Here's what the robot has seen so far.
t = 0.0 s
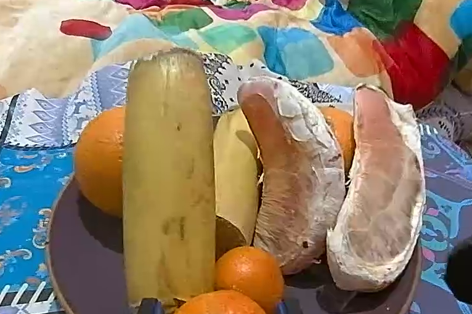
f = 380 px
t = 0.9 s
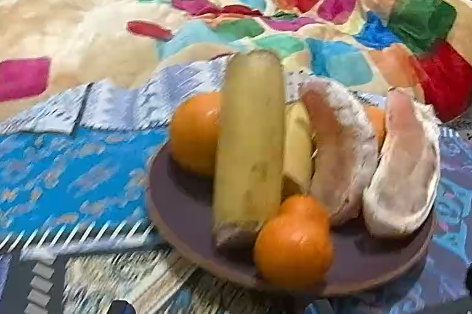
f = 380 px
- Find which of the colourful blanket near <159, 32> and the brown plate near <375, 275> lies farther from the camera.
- The colourful blanket is more distant.
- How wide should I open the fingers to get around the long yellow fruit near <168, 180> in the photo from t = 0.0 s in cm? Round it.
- Approximately 3cm.
